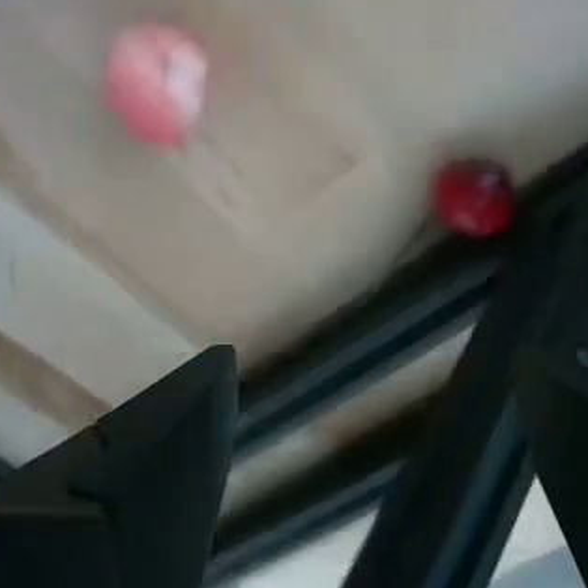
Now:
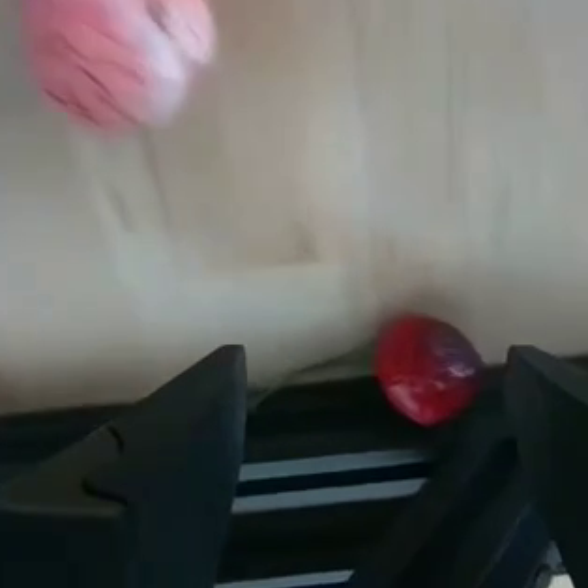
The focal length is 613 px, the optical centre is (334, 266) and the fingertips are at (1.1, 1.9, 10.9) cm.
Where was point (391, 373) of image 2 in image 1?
[450, 211]
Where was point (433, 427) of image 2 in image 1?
[496, 233]
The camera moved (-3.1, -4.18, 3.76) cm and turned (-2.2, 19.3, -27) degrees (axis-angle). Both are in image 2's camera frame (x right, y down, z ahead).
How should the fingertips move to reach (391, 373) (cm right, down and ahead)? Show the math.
In image 1: (450, 211)
Lens distortion: small
Corrected for the turn = (450, 211) rotated by (2.2, -19.3, 27) degrees = (267, 199)
Parallax in y = 199 - 373 = -174 px
Pixels from centre = 199 - 266 = -67 px
Depth = (focal length * move down - pixels from centre * move ahead) / parallax = (613 * (-4.18) - (-67) * 3.76) / (-174) = (-2562.34 - (-251.92)) / (-174) = -2310.42 / (-174) = 13.3 cm
Right of the camera = (x - centre x) * depth / focal length = (391 - 334) * 13.3 / 613 = 1.2 cm
Down from the camera = (y - centre y) * depth / focal length = (373 - 266) * 13.3 / 613 = 2.3 cm
From the fingertips = (right, down, depth) - fingertips = (1.2, 2.3, 13.3) - (1.1, 1.9, 10.9) = (0.1, 0.4, 2.4) cm
Would the fingertips close on that exact spot? no
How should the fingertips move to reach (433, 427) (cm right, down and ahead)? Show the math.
In image 1: (496, 233)
Lens distortion: small
Corrected for the turn = (496, 233) rotated by (2.2, -19.3, 27) degrees = (296, 239)
Parallax in y = 239 - 427 = -188 px
Pixels from centre = 239 - 266 = -27 px
Depth = (focal length * move down - pixels from centre * move ahead) / parallax = (613 * (-4.18) - (-27) * 3.76) / (-188) = (-2562.34 - (-101.52)) / (-188) = -2460.82 / (-188) = 13.1 cm
Right of the camera = (x - centre x) * depth / focal length = (433 - 334) * 13.1 / 613 = 2.1 cm
Down from the camera = (y - centre y) * depth / focal length = (427 - 266) * 13.1 / 613 = 3.4 cm
From the fingertips = (right, down, depth) - fingertips = (2.1, 3.4, 13.1) - (1.1, 1.9, 10.9) = (1.0, 1.5, 2.2) cm
Would the fingertips close on that exact spot? no
